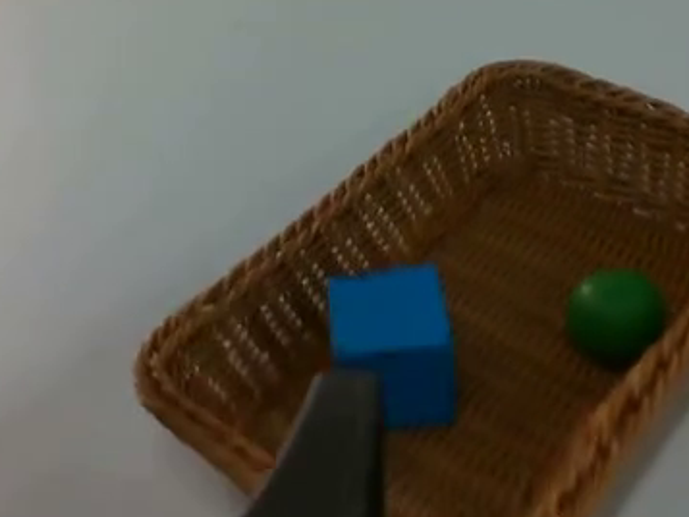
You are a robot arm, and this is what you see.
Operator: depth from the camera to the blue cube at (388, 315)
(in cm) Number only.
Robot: 49.9
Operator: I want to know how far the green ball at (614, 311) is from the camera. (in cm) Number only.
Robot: 52.1
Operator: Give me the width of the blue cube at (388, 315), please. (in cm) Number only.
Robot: 4.9
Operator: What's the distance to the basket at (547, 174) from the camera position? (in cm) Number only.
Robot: 65.0
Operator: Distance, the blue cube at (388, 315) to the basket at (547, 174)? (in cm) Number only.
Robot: 18.4
